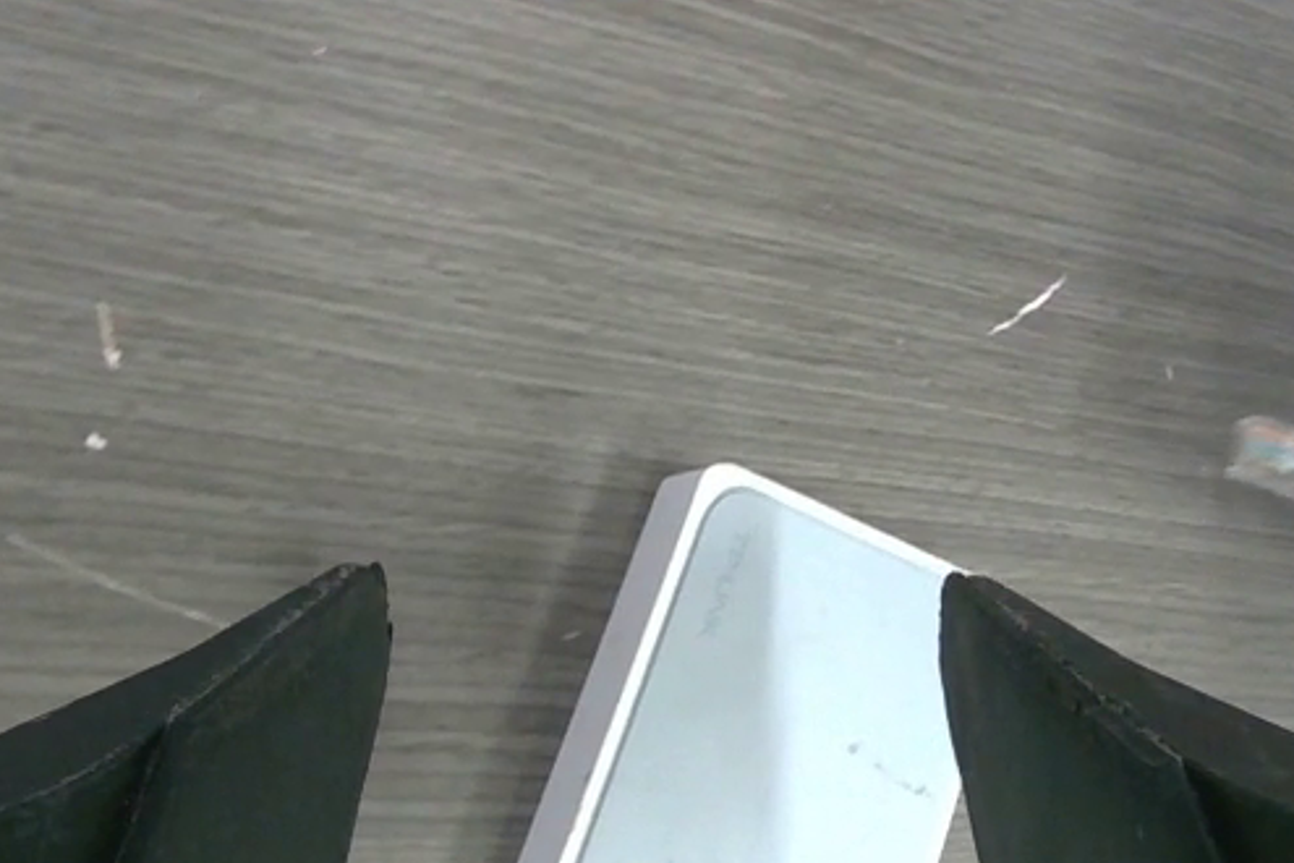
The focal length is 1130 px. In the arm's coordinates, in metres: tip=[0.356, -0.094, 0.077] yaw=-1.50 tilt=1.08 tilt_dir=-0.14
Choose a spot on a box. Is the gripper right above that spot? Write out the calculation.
Box: at (748, 806)
Going straight down, the gripper lands at: (538, 620)
Gap right in the picture ≈ 0.033 m
Gap up in the picture ≈ -0.032 m
Picture right, in the arm's axes = (cos(yaw), sin(yaw)) = (cos(-1.50), sin(-1.50)) = (0.071, -0.997)
Picture up, in the arm's axes = (-sin(yaw), cos(yaw)) = (0.997, 0.071)
Move = gap right × picture right + gap up × picture up = 0.033 × (0.071, -0.997) + (-0.032) × (0.997, 0.071) = (-0.030, -0.035) m
Target = tip + move = (0.356, -0.094) + (-0.030, -0.035) = (0.326, -0.129) m
Distance to move = √((-0.030)² + (-0.035)²) = 0.046 m
Lined up (within 0.02 m)? 0.046 ≥ 0.02, so no
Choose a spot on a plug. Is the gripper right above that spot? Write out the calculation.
Plug: at (1292, 461)
Going straight down, the gripper lands at: (538, 620)
Gap right in the picture ≈ 0.131 m
Gap up in the picture ≈ 0.030 m
Picture right, in the arm's axes = (cos(yaw), sin(yaw)) = (cos(-1.50), sin(-1.50)) = (0.071, -0.997)
Picture up, in the arm's axes = (-sin(yaw), cos(yaw)) = (0.997, 0.071)
Move = gap right × picture right + gap up × picture up = 0.131 × (0.071, -0.997) + 0.030 × (0.997, 0.071) = (0.039, -0.128) m
Target = tip + move = (0.356, -0.094) + (0.039, -0.128) = (0.395, -0.222) m
Distance to move = √(0.039² + (-0.128)²) = 0.134 m
Lined up (within 0.02 m)? 0.134 ≥ 0.02, so no
